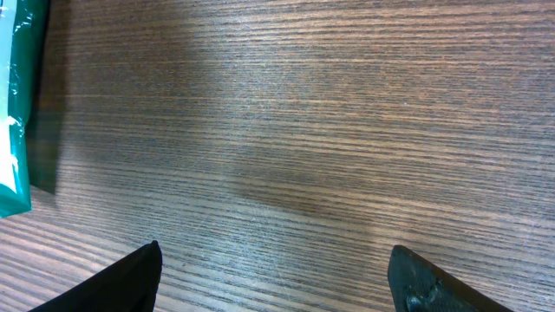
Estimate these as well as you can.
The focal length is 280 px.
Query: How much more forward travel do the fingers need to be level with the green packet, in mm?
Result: around 72 mm
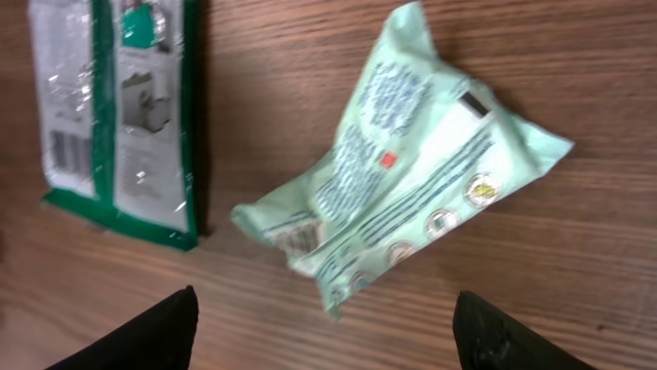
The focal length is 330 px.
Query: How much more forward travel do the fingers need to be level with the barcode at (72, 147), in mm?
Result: around 146 mm
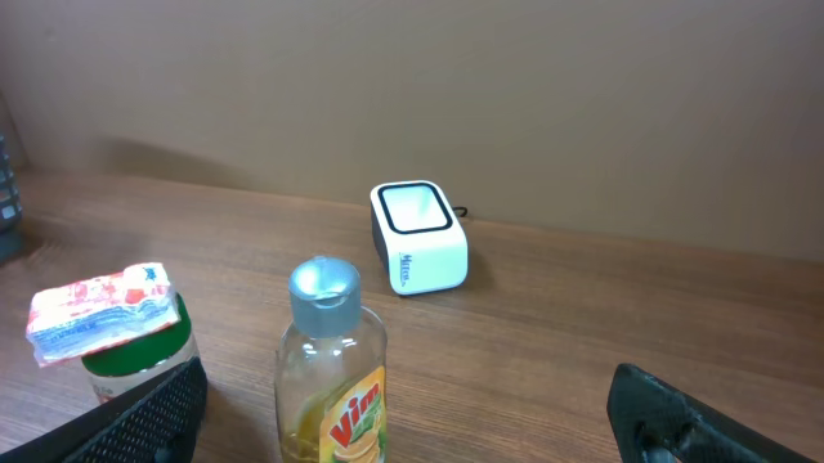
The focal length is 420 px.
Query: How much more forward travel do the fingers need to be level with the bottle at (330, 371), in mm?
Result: around 70 mm
